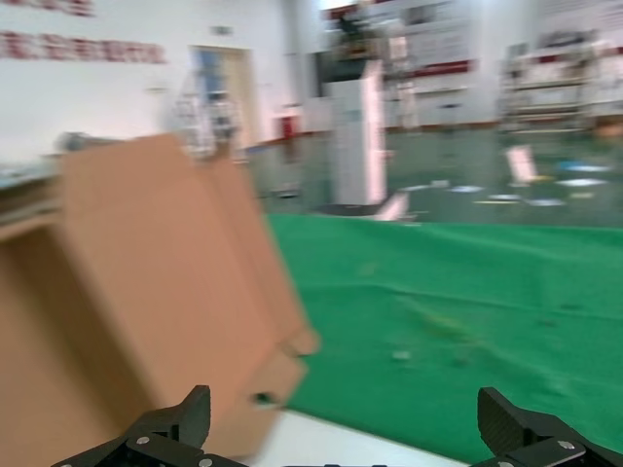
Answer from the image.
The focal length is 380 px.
Depth reading at the spot at (128, 408)? Roughly is fine. Answer: 314 mm
For this photo, is the spot at (496, 105) or the spot at (589, 257) closer to the camera? Answer: The spot at (589, 257)
How much distance separates the camera from the spot at (426, 17)? Roughly is fine. Answer: 5936 mm
Give me the depth of the spot at (54, 47). Roughly is fine. Answer: 3936 mm
At what distance from the camera does the spot at (522, 265) appear? Roughly is fine. Answer: 626 mm
Estimate, in the real 3D scene, the distance from the spot at (522, 265) to the spot at (496, 105). Roughly is fine. Answer: 6104 mm
Estimate depth: the spot at (243, 353). Roughly is fine. Answer: 424 mm
